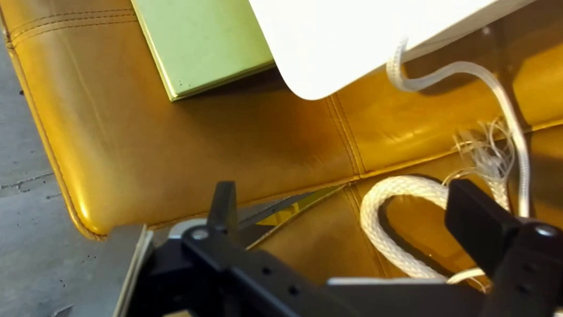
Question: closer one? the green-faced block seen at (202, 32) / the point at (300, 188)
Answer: The green-faced block seen at (202, 32).

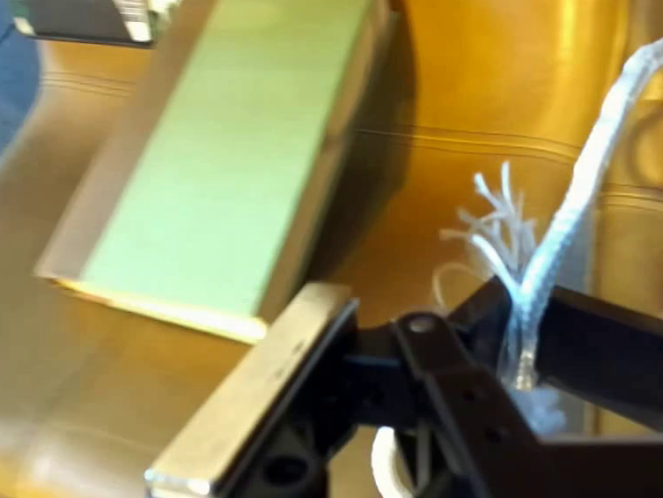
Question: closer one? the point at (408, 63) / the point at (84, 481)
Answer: The point at (84, 481).

